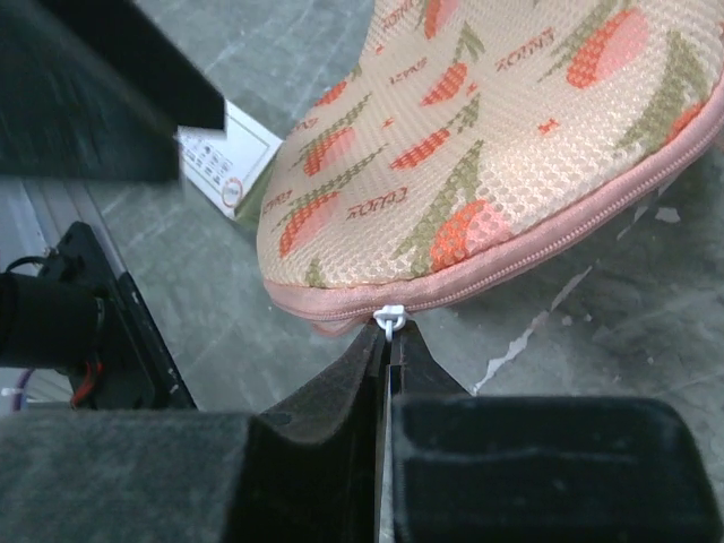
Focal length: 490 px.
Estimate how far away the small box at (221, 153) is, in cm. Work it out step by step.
Physical span ≈ 5.3 cm
Edge pixels: (197, 187), (248, 117)
Apparent span = √((248 − 197)² + (187 − 117)²) = 87 px
Distance = focal length × physical span / apparent span = 490 × 5.3 / 87 = 29.9 cm
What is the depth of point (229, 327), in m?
0.308
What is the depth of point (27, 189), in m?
0.479
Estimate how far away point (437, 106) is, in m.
0.169
